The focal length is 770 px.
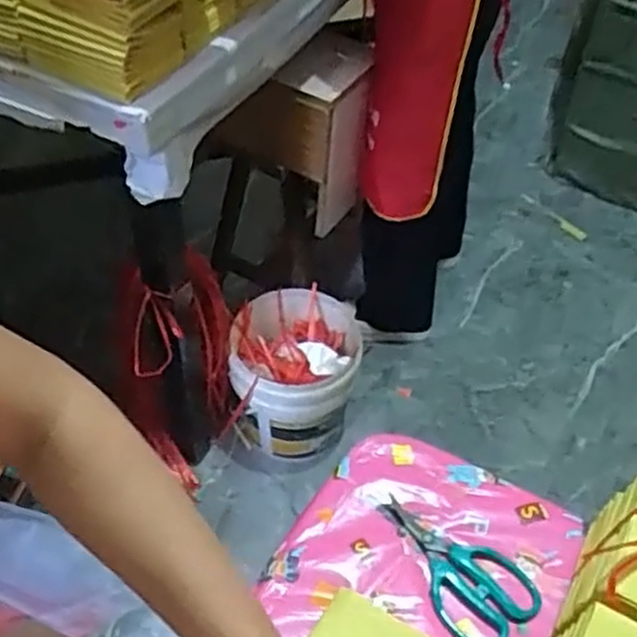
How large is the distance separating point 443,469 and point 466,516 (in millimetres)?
49

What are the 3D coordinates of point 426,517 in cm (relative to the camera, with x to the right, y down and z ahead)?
(9.5, 17.7, 67.5)

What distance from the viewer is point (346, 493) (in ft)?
2.267

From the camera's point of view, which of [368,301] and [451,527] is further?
[368,301]

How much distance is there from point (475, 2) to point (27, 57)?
0.735 m

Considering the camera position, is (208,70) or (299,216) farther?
(299,216)

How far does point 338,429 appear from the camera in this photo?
1.490m

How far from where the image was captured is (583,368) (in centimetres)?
167.7

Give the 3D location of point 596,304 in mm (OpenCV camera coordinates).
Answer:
(623, -27, 1778)

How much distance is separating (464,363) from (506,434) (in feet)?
0.646

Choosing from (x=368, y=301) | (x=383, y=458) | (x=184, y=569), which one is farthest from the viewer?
(x=368, y=301)

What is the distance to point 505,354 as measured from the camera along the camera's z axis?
1724mm

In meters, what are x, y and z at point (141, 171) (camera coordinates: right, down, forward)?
(-0.225, -0.184, 0.991)

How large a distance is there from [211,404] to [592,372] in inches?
32.13

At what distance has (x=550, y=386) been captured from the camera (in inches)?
65.67

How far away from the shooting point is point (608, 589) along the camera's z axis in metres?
0.515

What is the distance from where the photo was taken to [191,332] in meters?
1.408

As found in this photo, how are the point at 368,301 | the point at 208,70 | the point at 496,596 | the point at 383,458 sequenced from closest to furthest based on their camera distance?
1. the point at 496,596
2. the point at 383,458
3. the point at 208,70
4. the point at 368,301

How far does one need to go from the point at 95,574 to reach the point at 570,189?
1576 mm

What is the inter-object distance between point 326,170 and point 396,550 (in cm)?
84.2

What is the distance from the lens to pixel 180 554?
1.257ft

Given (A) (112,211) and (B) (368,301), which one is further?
(B) (368,301)

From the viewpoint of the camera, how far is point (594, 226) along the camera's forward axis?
204.6cm
